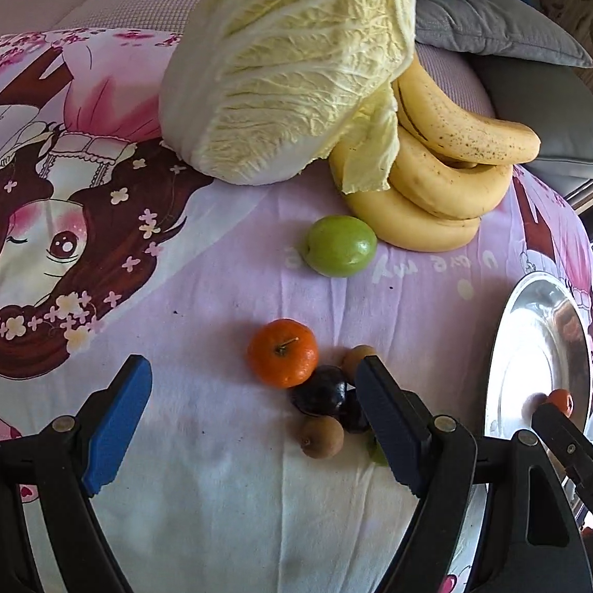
Width-wise, the orange @ (283, 353) comes in at 1.4 inches.
Between the cabbage and the green fruit @ (340, 245), the one more in the foreground is the cabbage.
